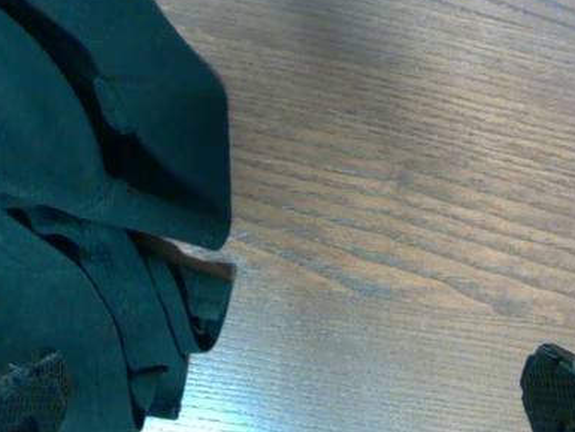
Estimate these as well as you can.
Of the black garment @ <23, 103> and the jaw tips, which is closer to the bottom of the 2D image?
The jaw tips are nearer the bottom of the 2D image than the black garment @ <23, 103>.

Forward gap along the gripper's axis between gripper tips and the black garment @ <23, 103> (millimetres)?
That'd be 151 millimetres.

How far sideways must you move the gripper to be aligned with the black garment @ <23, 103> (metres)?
0.128 metres left, roughly.

